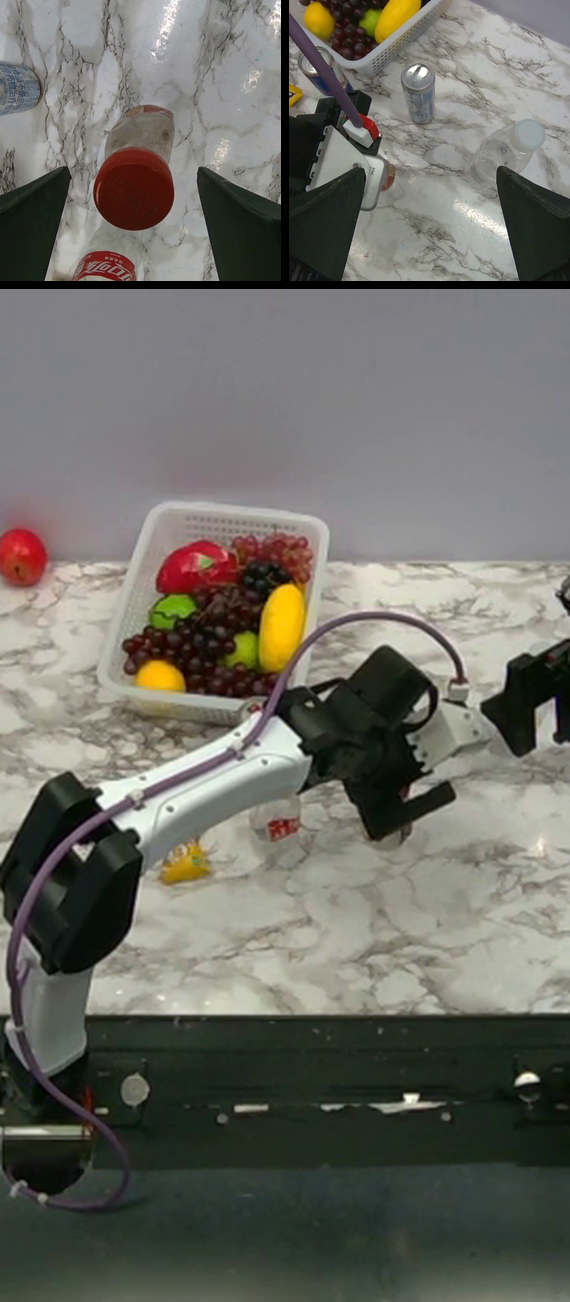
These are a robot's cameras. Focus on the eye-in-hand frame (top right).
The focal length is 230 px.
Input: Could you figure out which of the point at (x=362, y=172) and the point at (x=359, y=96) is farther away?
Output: the point at (x=359, y=96)
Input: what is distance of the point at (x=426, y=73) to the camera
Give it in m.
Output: 0.340 metres
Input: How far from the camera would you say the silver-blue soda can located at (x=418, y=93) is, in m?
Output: 0.347 metres
